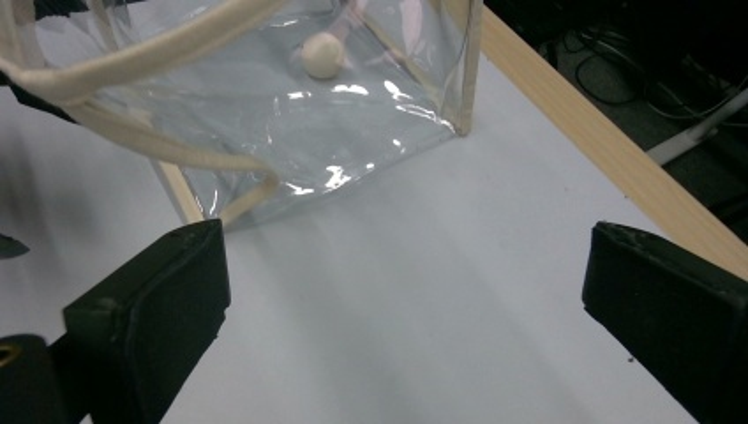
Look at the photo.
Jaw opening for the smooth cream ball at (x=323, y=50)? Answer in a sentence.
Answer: It's about 42 mm across.
